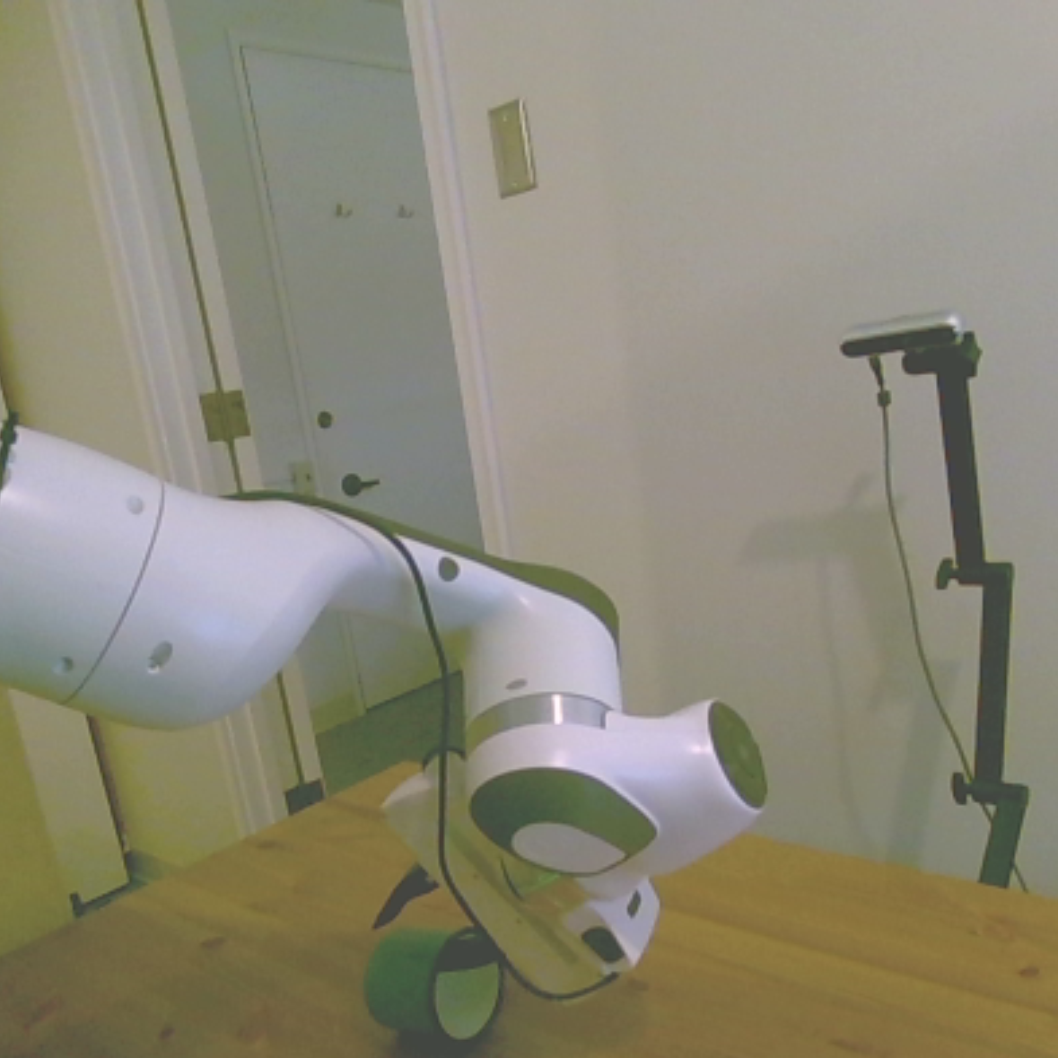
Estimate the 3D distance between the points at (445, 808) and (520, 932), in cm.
10.7
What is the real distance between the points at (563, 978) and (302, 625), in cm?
37.0
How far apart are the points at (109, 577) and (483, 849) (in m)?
0.36
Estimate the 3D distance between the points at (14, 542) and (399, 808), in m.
0.37
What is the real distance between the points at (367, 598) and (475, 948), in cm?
31.3
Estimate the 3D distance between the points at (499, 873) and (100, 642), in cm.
36.7
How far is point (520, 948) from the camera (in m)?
0.75
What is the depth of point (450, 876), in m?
0.74
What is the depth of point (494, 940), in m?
0.77
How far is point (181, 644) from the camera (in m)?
0.44
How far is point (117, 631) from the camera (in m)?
0.44
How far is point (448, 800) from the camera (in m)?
0.71
